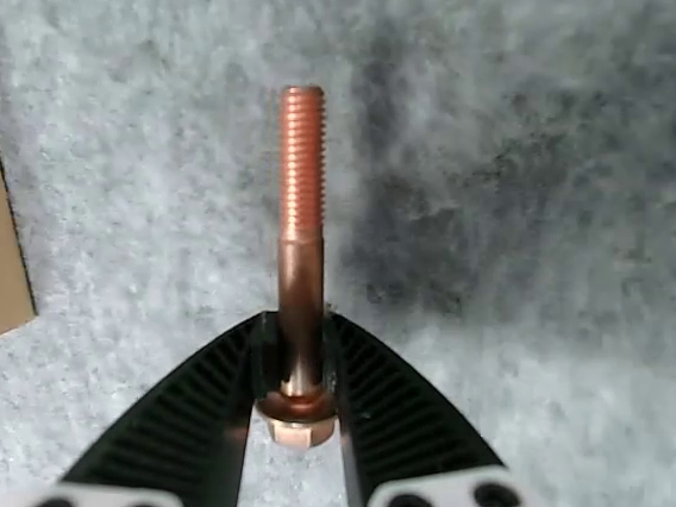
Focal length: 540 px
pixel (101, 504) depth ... 7 centimeters
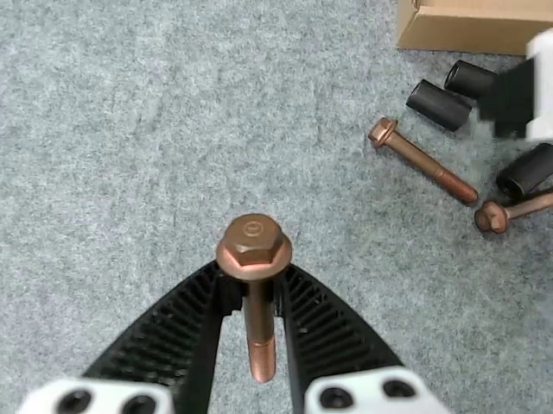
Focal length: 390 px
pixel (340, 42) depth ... 25 centimeters
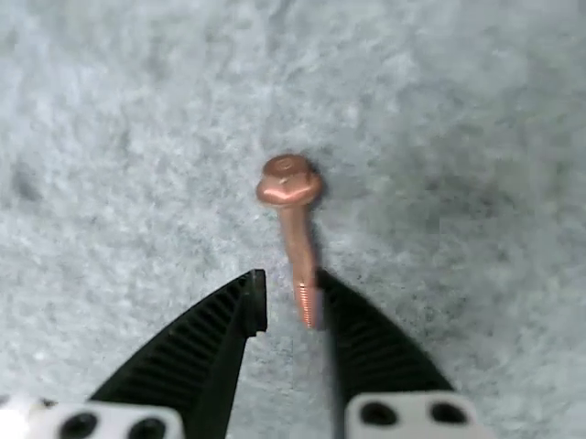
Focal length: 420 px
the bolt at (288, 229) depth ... 14 centimeters
